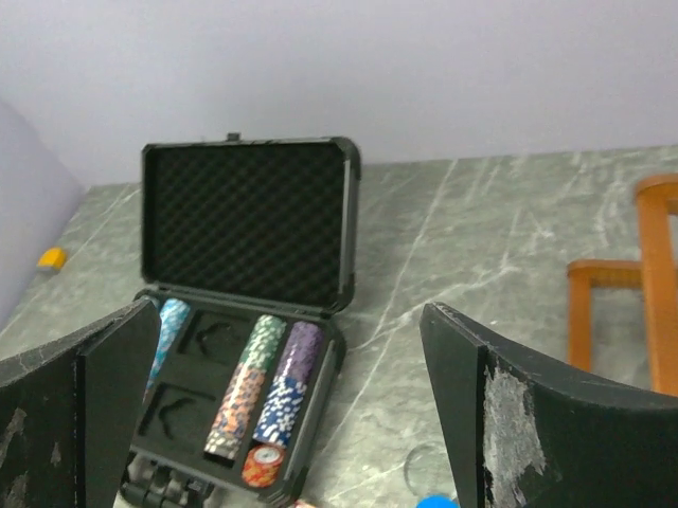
Looking through the camera, pixel (344, 404) is about 54 cm away.
The z-distance from the camera to pixel (461, 218) is 65 cm.
Comparing pixel (467, 259) with pixel (631, 368), the nearer to the camera is pixel (631, 368).
Between pixel (315, 237) and pixel (136, 199), the greater distance from the camera belongs to pixel (136, 199).
The distance between the lens and pixel (402, 312) is 59 cm.
The direct distance between pixel (402, 312) and pixel (631, 368) works out to 24 cm.
The vector from pixel (315, 237) to pixel (461, 218) has a length of 21 cm.
